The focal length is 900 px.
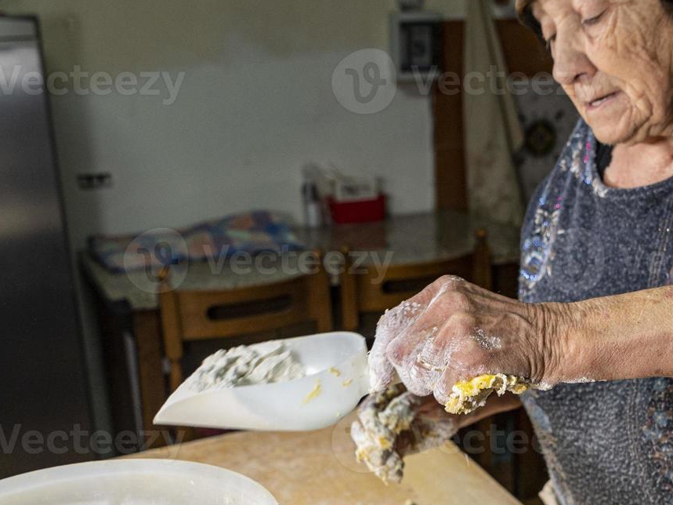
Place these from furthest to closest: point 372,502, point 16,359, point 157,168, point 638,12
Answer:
1. point 157,168
2. point 16,359
3. point 372,502
4. point 638,12

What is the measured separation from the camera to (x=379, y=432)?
118 centimetres

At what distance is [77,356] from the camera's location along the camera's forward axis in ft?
9.37

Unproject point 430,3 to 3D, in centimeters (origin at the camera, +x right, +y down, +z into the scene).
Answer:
(38, -100, 366)

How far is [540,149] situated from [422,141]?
49 cm

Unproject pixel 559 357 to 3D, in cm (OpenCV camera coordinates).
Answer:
(20, 10, 81)

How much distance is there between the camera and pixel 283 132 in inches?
139

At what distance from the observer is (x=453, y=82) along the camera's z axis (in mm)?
3704

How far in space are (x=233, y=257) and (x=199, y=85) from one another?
697mm

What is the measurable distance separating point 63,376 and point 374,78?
5.44 feet

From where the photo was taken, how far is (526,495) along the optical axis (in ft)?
10.1

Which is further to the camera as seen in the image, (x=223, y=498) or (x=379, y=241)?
(x=379, y=241)

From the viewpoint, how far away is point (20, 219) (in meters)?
2.74

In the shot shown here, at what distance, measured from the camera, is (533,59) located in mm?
3728

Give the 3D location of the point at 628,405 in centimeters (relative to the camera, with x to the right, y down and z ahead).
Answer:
(38, 20, 114)

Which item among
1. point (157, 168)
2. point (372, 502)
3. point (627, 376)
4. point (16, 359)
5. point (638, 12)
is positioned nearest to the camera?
point (627, 376)

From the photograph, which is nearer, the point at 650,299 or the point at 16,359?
the point at 650,299

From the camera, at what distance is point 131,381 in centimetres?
297

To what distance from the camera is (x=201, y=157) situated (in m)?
3.42

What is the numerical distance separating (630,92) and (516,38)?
8.81 ft

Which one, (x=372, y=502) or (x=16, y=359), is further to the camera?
(x=16, y=359)

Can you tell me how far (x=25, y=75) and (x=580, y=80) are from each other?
1941mm

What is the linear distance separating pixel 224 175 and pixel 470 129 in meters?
1.01
